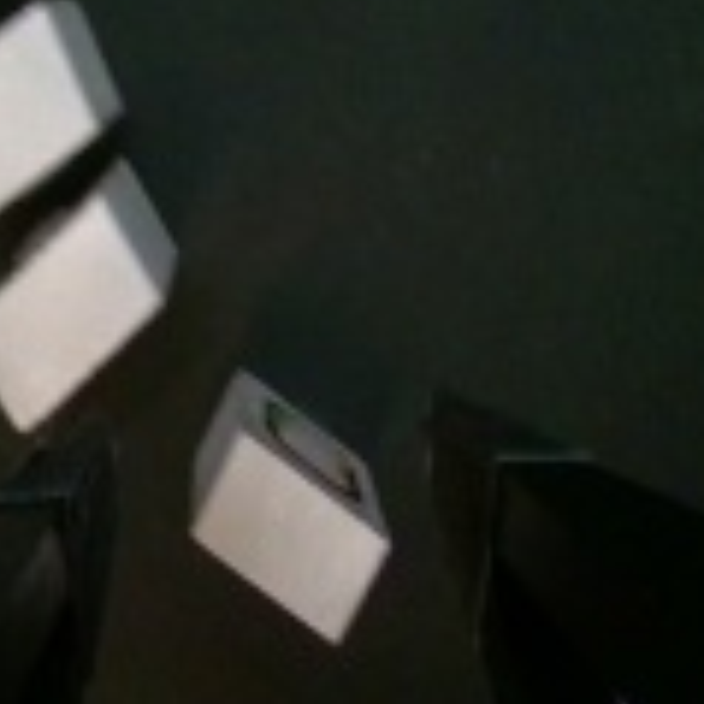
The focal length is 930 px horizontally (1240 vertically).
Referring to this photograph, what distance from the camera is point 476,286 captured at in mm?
221

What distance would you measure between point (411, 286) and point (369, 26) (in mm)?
45

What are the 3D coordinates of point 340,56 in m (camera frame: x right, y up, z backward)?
(-0.003, 0.049, -0.208)

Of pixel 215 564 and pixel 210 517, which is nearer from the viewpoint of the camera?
pixel 210 517

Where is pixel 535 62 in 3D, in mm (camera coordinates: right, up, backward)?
(40, 48, -213)

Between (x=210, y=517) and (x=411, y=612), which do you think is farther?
(x=411, y=612)

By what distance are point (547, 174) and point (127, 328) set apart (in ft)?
0.327

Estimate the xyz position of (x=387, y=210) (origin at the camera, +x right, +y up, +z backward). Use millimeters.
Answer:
(8, 24, -215)

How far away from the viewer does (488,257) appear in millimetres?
220

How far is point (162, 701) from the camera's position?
23.4 centimetres

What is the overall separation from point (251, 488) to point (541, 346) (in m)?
0.077

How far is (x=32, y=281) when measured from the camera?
6.83 inches

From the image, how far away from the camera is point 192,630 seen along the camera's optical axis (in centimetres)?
23.1

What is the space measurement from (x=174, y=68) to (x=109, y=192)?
36 mm

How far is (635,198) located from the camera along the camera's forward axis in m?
0.220

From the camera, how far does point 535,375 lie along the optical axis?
226 mm

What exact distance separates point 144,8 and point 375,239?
0.065 metres

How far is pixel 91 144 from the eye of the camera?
0.205 metres

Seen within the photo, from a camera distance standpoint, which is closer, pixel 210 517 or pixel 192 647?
pixel 210 517

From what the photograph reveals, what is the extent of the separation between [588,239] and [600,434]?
36mm

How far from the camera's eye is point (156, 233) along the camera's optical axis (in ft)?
0.655
